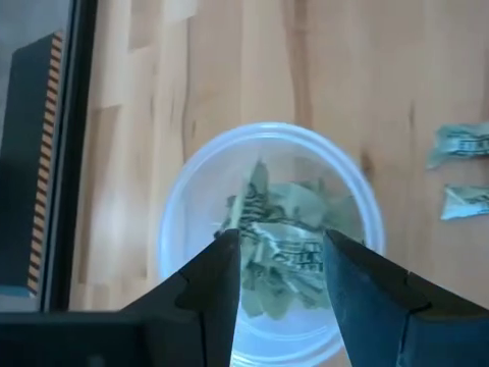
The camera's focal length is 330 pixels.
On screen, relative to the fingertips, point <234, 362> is lower.
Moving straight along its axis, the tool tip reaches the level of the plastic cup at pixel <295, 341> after 1.7 centimeters.
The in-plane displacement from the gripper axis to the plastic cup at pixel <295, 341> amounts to 0.9 centimeters right and 5.8 centimeters down.
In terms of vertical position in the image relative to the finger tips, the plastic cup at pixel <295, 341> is further down.
